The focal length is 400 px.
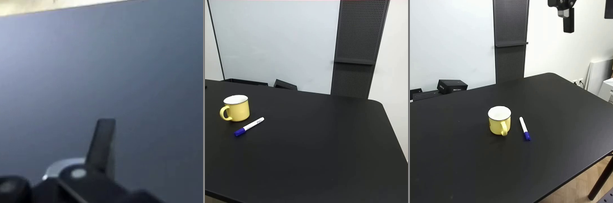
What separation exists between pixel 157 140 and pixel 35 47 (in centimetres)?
24.7

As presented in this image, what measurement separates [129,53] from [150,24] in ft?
0.19

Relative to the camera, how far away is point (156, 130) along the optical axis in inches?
24.91

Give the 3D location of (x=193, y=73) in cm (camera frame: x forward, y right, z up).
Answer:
(58.7, 13.7, 4.1)

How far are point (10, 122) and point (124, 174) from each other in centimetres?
21.8

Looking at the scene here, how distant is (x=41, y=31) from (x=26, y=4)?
31.89 inches

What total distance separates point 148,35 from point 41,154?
0.933 ft

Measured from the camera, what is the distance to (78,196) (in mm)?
108

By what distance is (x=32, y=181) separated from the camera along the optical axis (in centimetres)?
74.2

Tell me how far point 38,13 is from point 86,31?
0.08 metres

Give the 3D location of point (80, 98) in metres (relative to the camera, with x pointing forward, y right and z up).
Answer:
(0.663, -0.033, 0.006)

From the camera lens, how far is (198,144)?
24.22 inches

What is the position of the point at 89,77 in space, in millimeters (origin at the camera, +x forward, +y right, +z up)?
(648, -18, 38)

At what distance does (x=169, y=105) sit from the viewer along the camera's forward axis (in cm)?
61.3

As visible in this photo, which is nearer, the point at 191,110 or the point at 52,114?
the point at 191,110

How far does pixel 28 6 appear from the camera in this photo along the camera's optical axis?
1417 millimetres

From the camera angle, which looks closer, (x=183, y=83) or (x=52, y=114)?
(x=183, y=83)

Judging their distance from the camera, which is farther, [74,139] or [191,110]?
[74,139]

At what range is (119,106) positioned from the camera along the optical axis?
0.64m

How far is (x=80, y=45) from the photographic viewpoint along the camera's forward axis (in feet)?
2.09

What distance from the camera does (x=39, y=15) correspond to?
648 millimetres
